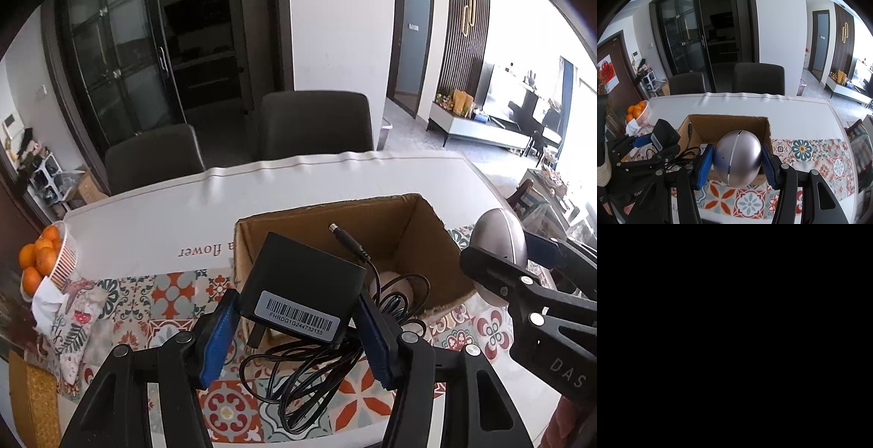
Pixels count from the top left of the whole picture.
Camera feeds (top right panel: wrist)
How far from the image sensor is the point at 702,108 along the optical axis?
1.832 ft

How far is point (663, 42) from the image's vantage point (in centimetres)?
109.5

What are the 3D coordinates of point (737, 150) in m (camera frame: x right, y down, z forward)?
(0.001, 0.029, 0.097)

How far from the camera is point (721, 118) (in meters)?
0.287

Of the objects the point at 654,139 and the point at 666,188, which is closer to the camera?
the point at 666,188

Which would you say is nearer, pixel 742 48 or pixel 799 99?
pixel 799 99

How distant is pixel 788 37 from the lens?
0.857m

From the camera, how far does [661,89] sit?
150.9cm

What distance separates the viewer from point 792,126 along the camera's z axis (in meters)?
0.416

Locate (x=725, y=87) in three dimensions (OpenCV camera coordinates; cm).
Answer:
(-21.6, -61.7, 205.3)

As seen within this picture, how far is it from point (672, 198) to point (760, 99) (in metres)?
0.613

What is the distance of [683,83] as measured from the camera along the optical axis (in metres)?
0.702

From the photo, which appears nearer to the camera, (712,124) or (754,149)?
(754,149)

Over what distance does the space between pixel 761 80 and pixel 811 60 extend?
10.542 feet

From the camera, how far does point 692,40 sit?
1.140 meters

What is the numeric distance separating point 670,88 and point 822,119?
108.7 cm

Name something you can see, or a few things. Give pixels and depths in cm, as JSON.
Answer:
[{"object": "patterned tile runner", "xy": [812, 155], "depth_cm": 31.2}]

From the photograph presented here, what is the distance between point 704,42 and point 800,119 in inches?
57.98
